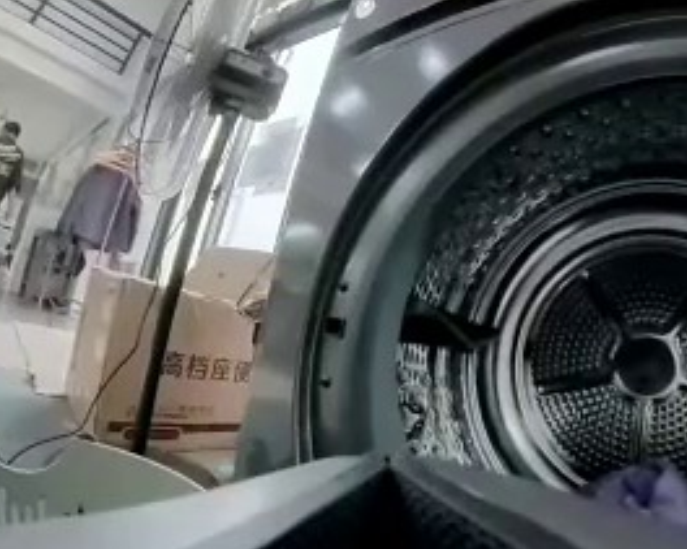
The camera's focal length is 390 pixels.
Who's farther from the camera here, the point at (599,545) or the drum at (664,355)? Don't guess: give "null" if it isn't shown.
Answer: drum at (664,355)
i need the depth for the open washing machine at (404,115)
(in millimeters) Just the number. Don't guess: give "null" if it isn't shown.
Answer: 278
